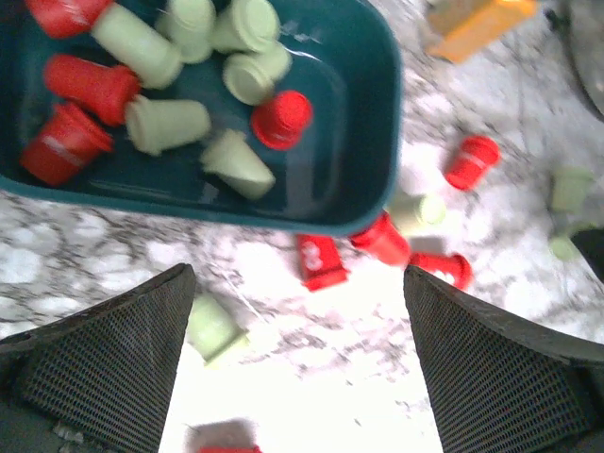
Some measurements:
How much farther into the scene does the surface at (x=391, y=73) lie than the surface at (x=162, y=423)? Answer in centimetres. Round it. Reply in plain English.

The gap is 14 centimeters.

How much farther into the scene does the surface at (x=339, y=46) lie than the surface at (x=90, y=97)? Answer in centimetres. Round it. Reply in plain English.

The gap is 7 centimeters.

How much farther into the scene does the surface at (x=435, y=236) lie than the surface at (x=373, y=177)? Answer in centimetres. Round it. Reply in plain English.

The gap is 8 centimeters.

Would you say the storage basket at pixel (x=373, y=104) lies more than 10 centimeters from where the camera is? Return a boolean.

true

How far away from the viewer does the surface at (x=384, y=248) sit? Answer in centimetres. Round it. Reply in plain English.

I'd say 28 centimeters.

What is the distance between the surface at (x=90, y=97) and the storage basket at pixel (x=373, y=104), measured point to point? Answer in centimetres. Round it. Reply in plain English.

About 18 centimeters apart.

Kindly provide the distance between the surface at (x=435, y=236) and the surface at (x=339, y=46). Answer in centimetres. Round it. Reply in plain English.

Straight line: 18 centimeters.

